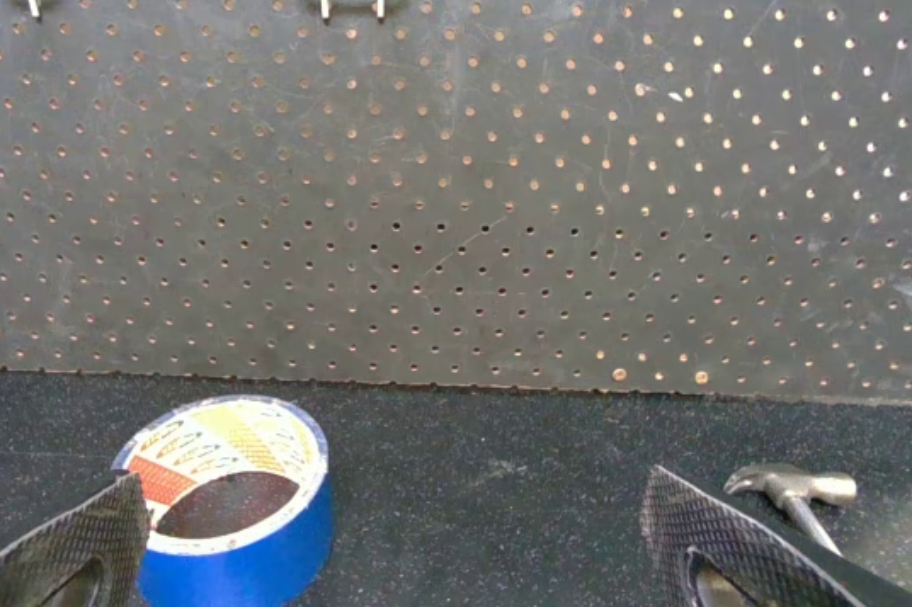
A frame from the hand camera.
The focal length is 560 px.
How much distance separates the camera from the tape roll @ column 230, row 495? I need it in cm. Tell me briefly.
About 28.4 centimetres.

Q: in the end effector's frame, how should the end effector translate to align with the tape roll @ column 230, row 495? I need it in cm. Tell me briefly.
Roughly 8.7 centimetres left and 14.6 centimetres down.

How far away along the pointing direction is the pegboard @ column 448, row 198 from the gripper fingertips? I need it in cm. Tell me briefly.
The pegboard @ column 448, row 198 is 23.8 centimetres ahead.

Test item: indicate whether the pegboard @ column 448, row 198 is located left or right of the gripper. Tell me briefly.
Right for the pegboard @ column 448, row 198.

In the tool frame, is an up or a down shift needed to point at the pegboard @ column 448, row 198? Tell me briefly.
Move the gripper down.

